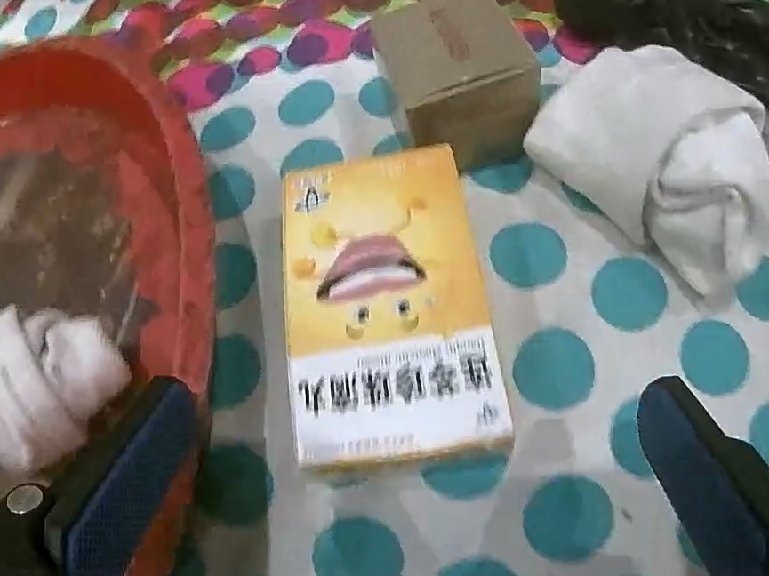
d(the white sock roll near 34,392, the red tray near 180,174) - 3.2 in
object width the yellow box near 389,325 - 2.0 in
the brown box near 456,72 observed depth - 6.2 in
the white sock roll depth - 5.0 in
